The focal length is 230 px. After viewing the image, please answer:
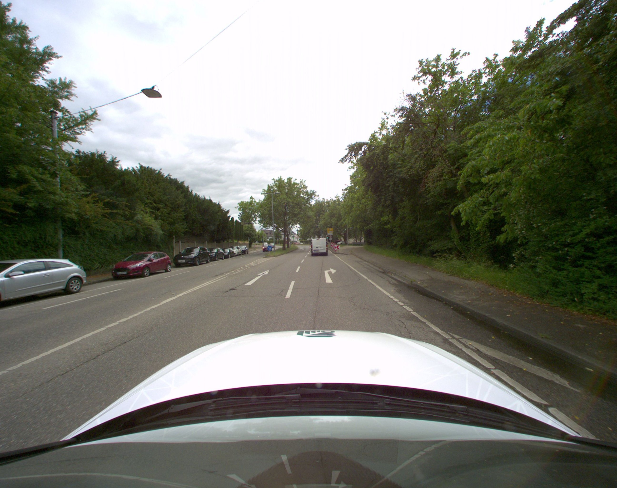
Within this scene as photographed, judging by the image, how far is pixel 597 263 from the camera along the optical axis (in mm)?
4555

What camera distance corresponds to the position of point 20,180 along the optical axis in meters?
9.72

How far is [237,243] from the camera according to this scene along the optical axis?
52.0m

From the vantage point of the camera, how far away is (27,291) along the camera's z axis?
292 inches

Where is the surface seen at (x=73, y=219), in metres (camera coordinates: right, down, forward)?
(-12.71, -1.22, 12.27)

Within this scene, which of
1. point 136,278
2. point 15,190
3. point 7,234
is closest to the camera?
point 15,190

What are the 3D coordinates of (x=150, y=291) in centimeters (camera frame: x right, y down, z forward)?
(-588, 174, 836)

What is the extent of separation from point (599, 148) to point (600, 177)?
1.70 ft

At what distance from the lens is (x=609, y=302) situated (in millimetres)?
4060

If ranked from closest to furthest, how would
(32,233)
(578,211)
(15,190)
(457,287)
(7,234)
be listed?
1. (578,211)
2. (457,287)
3. (15,190)
4. (7,234)
5. (32,233)

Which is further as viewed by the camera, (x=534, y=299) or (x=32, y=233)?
(x=32, y=233)

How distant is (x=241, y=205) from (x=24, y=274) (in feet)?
110

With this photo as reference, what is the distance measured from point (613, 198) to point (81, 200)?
20532mm

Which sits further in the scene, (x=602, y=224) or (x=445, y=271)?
(x=445, y=271)

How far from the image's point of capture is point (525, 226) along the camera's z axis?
6156 mm

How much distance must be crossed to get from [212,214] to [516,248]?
3176cm

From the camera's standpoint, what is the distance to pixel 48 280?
26.4 ft

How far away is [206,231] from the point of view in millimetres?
31782

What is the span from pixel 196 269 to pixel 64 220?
7050 millimetres

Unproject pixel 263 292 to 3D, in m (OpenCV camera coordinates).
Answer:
(-1.54, 1.56, 7.23)

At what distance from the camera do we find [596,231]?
4786 mm

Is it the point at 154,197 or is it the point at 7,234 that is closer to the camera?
the point at 7,234

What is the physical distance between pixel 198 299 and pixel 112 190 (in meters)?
14.2
